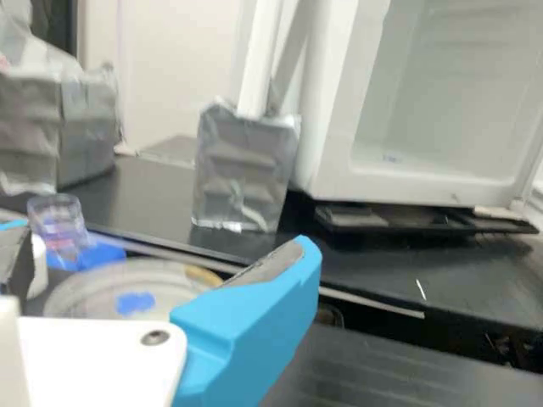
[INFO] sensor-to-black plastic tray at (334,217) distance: 37.5 cm
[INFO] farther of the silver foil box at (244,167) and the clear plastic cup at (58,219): The silver foil box
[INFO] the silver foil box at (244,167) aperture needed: 9.2 cm
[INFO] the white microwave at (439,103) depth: 60.4 cm
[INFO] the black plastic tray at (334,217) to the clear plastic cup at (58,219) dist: 24.3 cm
